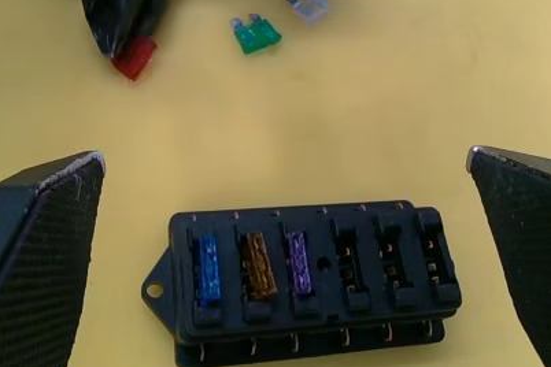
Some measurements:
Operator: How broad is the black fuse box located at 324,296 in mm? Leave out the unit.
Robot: 49
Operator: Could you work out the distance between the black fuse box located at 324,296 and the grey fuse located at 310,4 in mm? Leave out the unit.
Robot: 144
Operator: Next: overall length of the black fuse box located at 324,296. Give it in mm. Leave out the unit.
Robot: 103
